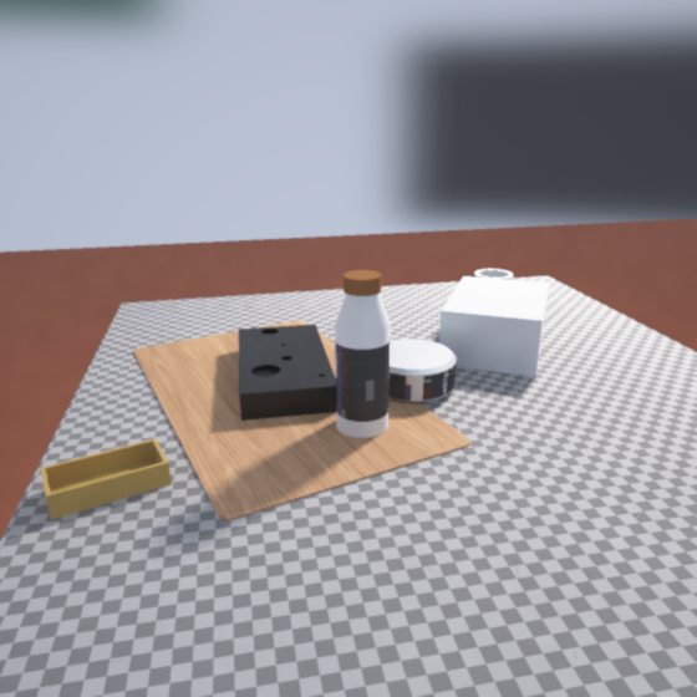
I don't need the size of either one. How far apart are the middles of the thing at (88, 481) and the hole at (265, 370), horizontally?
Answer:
18 cm.
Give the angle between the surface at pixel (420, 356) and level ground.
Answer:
0 degrees.
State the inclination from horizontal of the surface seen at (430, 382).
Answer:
90 degrees.
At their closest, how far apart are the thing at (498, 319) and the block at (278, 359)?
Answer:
12 cm.
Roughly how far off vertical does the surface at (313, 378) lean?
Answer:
89 degrees.
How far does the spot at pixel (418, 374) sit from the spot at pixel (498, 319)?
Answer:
12 cm.
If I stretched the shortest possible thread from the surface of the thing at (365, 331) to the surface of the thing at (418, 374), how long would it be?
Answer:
3 cm.
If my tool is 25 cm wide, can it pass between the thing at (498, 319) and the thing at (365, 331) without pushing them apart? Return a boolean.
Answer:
False
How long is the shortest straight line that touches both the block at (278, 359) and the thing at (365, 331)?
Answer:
1 cm.
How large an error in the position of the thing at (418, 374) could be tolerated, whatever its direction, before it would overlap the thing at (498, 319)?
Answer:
2 cm.
